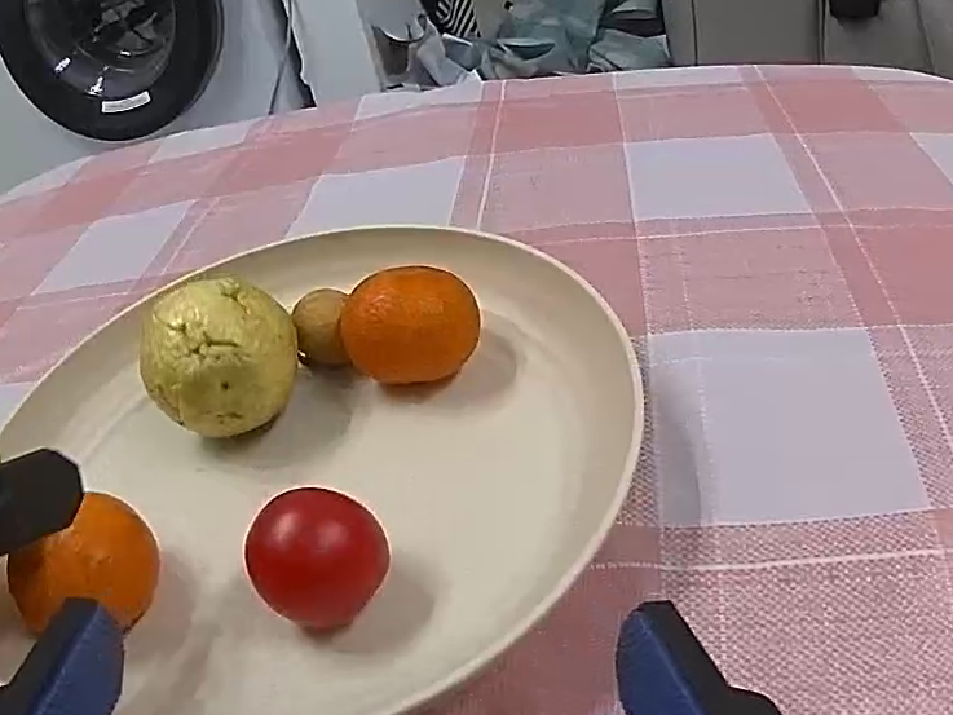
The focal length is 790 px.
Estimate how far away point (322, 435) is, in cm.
23.6
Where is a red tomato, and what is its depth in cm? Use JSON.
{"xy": [314, 544], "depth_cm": 16.9}
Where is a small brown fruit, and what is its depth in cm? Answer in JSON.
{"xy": [321, 310], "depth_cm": 24.6}
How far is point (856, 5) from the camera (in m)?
0.77
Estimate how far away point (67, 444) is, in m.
0.26
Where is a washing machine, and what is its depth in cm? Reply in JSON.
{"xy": [155, 54], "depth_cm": 134.1}
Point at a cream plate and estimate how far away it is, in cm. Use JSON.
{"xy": [494, 475], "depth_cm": 20.6}
